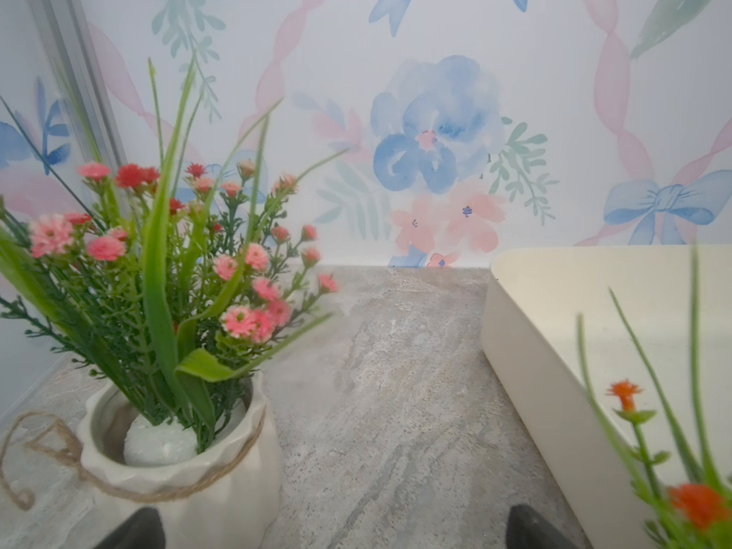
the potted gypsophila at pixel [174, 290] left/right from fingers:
Left: 60 mm.
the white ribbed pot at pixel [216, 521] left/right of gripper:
Left.
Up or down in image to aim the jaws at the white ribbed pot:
Down.
